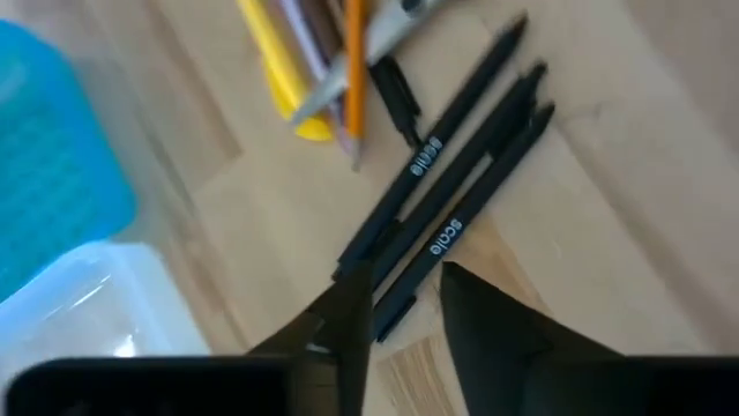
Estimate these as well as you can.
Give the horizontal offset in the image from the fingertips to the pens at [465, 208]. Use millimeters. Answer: right 28 millimeters
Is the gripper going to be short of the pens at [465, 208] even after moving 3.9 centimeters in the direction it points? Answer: yes
